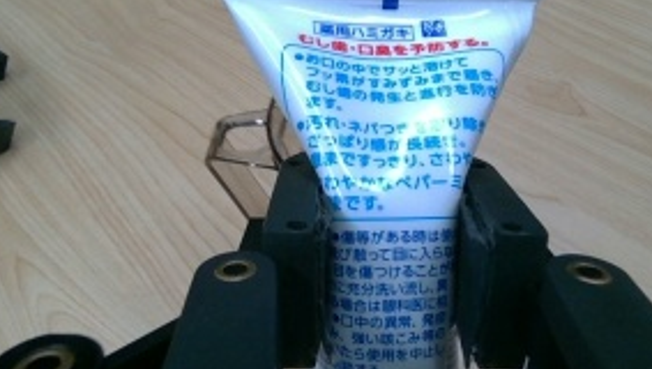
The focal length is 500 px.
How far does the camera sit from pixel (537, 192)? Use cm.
about 26.4 centimetres
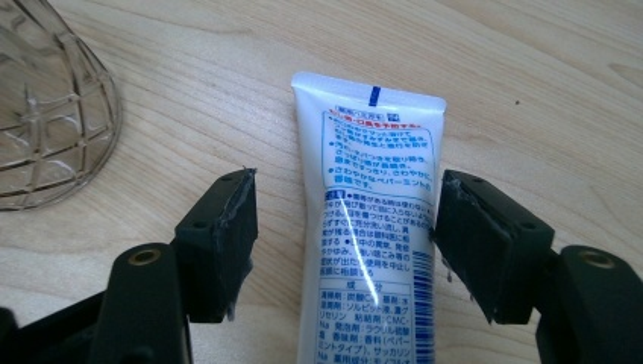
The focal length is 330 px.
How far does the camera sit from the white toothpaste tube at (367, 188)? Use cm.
about 8.5 centimetres
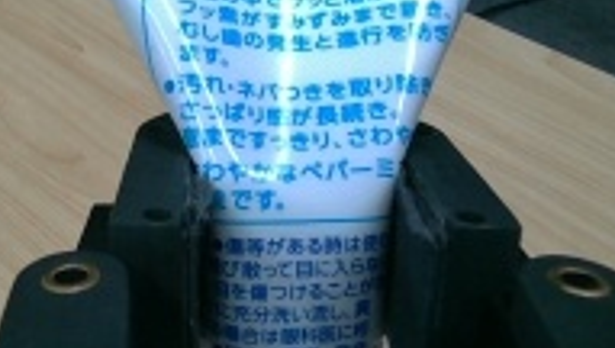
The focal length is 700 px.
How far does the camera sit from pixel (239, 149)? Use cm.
about 8.7 centimetres
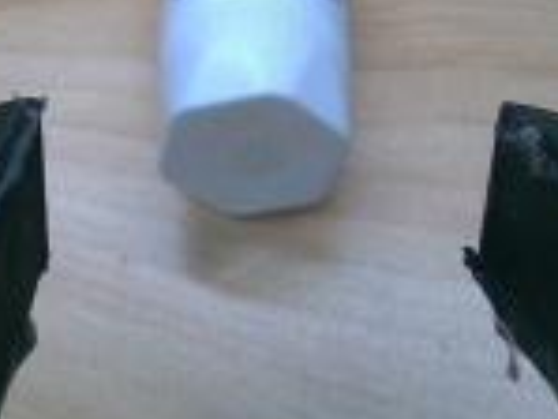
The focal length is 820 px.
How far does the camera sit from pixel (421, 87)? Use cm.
about 18.8 centimetres
